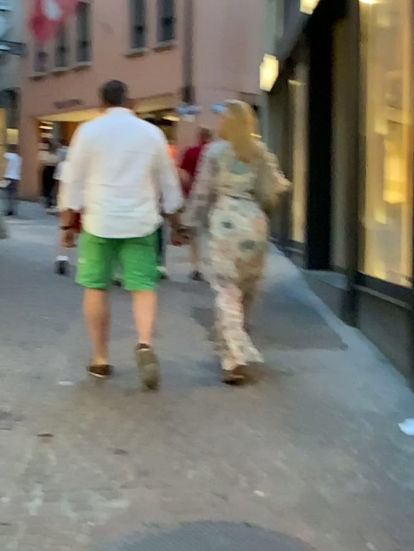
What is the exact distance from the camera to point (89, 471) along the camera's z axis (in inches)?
156

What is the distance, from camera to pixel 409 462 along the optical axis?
397cm

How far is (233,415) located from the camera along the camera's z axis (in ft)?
15.2

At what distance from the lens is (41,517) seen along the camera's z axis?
3493mm

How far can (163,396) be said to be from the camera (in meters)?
4.98

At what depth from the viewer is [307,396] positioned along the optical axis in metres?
4.89
